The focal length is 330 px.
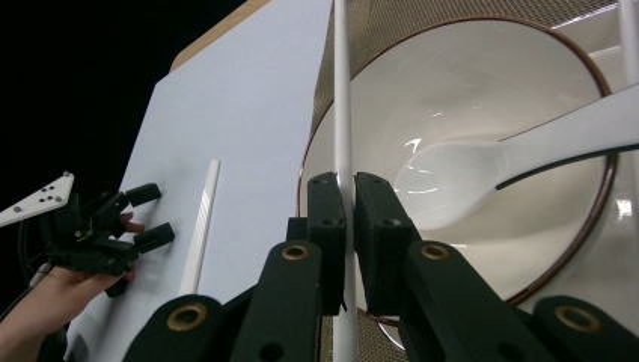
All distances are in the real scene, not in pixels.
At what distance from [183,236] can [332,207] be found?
33.1 cm

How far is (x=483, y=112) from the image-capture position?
147mm

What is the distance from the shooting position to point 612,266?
0.400 feet

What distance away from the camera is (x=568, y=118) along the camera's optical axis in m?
0.087

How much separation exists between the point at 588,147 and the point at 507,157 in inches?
1.16

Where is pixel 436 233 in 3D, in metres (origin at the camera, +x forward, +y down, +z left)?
(0.157, 0.025, -0.056)

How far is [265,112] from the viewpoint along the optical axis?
1.092 ft

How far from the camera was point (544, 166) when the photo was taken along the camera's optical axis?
9.2 centimetres

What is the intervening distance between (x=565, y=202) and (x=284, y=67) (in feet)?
0.918

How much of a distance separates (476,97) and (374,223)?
10.1 cm

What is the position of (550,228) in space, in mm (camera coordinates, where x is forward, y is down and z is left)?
(130, 19, -93)

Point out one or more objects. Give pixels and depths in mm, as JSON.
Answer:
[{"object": "white spoon", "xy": [466, 162], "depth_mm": 138}]

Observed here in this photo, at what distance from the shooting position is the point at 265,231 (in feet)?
0.894

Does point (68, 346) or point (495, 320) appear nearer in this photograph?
point (495, 320)

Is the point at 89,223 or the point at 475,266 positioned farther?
the point at 89,223

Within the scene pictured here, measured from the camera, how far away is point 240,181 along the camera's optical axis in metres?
0.325

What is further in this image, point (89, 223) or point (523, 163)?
point (89, 223)

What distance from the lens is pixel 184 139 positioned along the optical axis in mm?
462
